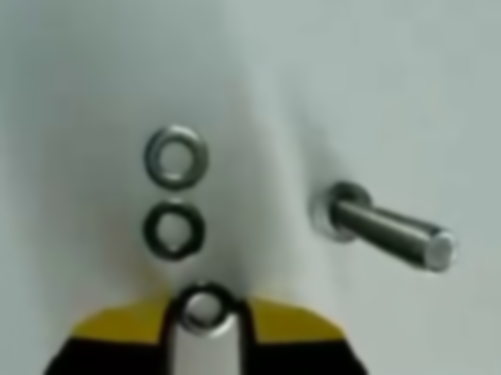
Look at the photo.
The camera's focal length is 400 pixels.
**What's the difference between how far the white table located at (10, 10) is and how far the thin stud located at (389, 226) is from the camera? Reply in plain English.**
The distance from the camera to the white table located at (10, 10) exceeds that to the thin stud located at (389, 226) by 2.2 cm.

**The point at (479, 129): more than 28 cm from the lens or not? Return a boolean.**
false

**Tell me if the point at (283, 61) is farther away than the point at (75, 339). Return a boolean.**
true

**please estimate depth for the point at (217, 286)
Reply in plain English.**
The camera is separated from the point at (217, 286) by 13.1 cm.

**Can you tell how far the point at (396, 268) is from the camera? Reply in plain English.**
The point at (396, 268) lies at roughly 14.0 cm from the camera.

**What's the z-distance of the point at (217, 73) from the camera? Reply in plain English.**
Along the camera's viewing axis, the point at (217, 73) is 12.6 cm out.

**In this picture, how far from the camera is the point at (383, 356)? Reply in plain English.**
The point at (383, 356) has a depth from the camera of 14.3 cm.

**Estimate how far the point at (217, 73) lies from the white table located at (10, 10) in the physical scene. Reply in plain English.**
The white table located at (10, 10) and the point at (217, 73) are 7.8 cm apart.

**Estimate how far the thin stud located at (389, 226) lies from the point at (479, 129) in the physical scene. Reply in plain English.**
A straight line from the point at (479, 129) to the thin stud located at (389, 226) would be 7.9 cm long.

